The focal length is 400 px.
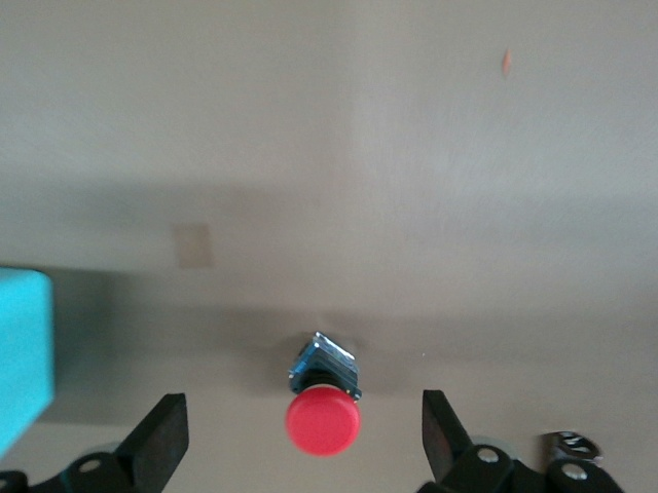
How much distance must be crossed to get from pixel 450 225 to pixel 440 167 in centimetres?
3.8

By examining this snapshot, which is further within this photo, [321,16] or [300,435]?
[321,16]

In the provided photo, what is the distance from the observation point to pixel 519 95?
0.252 metres

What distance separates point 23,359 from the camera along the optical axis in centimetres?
23.1

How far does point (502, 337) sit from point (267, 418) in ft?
0.577

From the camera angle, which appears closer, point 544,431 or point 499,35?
point 499,35

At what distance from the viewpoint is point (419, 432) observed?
29.1 centimetres

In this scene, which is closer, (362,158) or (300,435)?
(300,435)

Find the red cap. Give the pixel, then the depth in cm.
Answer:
(323, 422), 20.0 cm

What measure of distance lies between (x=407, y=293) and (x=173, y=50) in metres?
0.211

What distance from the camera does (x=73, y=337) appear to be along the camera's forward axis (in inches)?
10.34

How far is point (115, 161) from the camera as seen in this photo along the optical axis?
0.244m

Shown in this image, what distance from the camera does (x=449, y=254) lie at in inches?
10.55

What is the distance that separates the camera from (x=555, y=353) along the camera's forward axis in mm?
286

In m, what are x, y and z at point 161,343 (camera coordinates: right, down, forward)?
(-0.115, 0.062, 0.267)

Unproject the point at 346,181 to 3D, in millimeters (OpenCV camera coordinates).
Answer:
(9, -45, 255)

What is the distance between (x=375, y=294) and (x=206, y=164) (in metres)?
0.138

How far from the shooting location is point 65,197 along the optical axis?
0.246 meters
